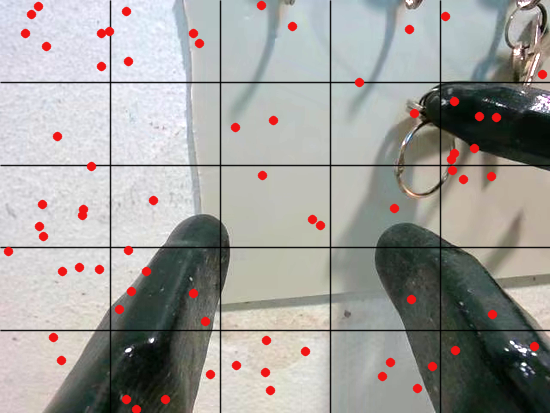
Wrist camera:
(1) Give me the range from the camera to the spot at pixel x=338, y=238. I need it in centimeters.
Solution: About 22.5 centimetres.
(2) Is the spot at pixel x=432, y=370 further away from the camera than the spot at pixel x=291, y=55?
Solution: No.
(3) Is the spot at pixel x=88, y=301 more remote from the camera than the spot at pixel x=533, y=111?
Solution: Yes.
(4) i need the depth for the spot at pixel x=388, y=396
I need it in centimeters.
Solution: About 27.6 centimetres.
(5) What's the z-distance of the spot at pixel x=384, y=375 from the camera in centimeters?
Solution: About 26.9 centimetres.
